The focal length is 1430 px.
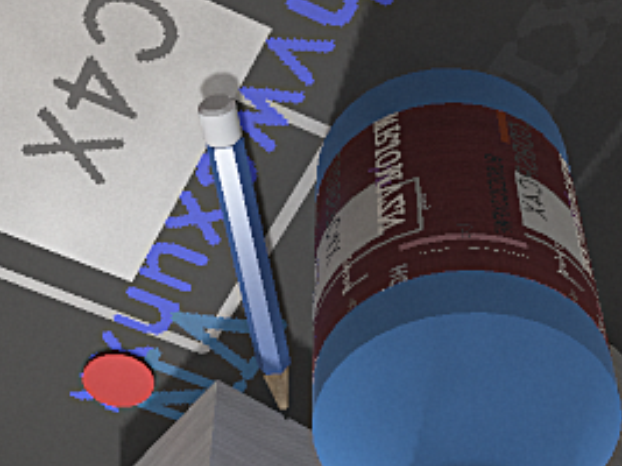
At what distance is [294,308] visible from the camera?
38.3cm

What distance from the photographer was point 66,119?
0.35 meters

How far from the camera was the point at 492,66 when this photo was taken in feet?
1.11

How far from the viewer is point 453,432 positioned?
0.859 ft

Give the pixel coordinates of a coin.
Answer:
(117, 378)

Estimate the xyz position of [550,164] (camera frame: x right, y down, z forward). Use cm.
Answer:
(5.3, -1.5, 32.2)

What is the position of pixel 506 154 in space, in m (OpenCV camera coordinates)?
(0.042, -0.017, 0.312)

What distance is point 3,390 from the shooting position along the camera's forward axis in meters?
0.40

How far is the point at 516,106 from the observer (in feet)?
1.09

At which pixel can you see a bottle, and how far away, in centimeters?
(460, 341), 26.6 centimeters

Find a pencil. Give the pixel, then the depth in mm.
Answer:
(245, 241), 358 mm

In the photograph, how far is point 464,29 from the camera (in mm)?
331

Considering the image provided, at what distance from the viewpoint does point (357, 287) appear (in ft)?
0.94
